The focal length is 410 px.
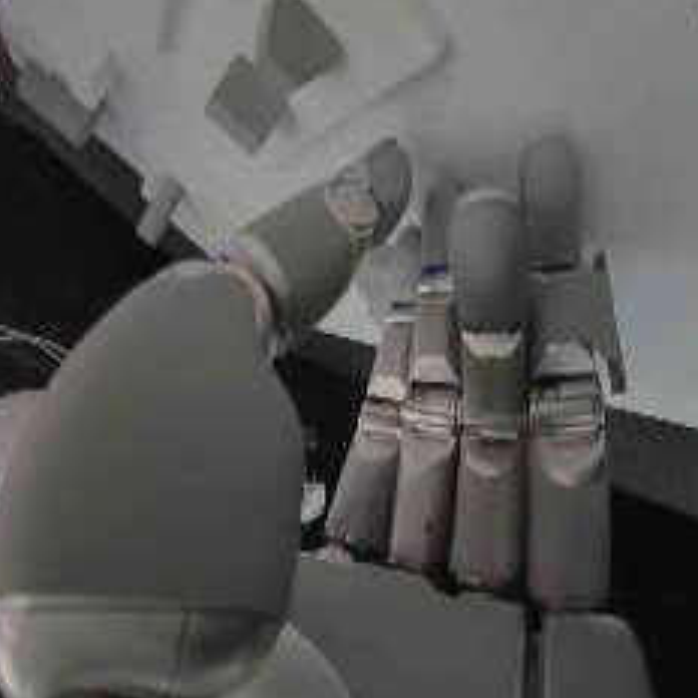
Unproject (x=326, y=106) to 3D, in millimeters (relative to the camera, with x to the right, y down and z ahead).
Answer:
(-6, -59, 115)

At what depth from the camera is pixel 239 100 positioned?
0.112 metres

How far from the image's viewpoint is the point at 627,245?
100 mm

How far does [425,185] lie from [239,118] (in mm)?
64

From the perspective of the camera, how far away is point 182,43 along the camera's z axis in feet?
0.434

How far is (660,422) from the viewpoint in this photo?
0.543 feet

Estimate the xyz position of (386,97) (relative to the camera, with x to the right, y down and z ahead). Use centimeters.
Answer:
(1.2, -5.8, 10.9)

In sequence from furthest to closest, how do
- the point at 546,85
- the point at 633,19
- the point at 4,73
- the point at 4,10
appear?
the point at 4,73, the point at 4,10, the point at 546,85, the point at 633,19

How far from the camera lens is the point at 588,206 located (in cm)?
10.0

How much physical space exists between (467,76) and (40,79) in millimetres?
269

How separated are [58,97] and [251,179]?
15.2 centimetres

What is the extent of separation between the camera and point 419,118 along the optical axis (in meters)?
0.110

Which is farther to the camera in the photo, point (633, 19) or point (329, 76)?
point (329, 76)

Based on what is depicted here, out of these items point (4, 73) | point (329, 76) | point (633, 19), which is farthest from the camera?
point (4, 73)

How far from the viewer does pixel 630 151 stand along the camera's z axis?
0.259ft

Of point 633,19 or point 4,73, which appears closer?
point 633,19

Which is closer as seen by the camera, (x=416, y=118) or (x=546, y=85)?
(x=546, y=85)

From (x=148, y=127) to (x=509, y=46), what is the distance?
22.6 cm

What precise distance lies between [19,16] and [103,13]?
0.216 feet

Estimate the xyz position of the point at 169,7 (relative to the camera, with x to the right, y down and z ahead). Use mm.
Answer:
(-60, -94, 111)

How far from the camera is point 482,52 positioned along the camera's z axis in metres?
0.082

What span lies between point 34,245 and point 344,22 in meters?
0.870

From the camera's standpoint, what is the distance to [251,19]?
0.096m
